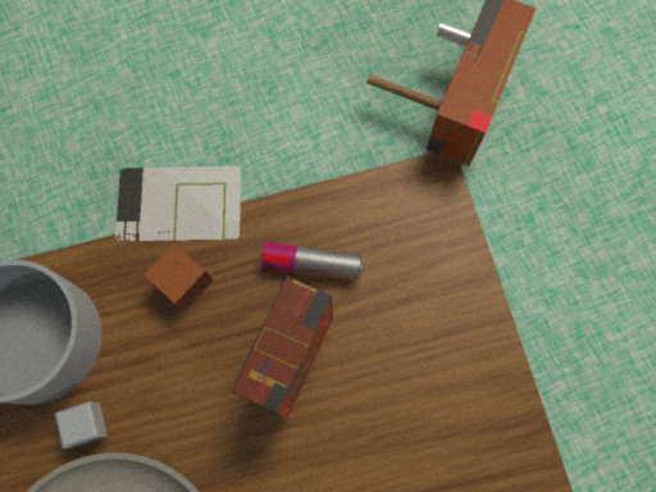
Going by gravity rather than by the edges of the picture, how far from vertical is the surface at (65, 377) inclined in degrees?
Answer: 0 degrees
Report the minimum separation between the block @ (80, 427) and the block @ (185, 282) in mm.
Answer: 79 millimetres
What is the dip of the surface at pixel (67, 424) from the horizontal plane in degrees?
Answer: 0 degrees
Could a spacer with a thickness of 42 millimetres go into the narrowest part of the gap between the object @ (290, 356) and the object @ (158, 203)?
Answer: yes
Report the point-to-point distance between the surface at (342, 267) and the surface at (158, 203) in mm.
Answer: 139 millimetres
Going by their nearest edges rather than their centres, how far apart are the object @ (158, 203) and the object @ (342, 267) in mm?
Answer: 21 millimetres
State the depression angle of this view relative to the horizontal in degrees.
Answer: 75 degrees
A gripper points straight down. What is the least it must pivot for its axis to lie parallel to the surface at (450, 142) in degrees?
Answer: 0 degrees
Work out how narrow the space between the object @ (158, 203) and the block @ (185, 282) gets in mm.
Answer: 10 millimetres
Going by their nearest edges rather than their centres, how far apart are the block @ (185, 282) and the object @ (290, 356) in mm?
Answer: 57 millimetres
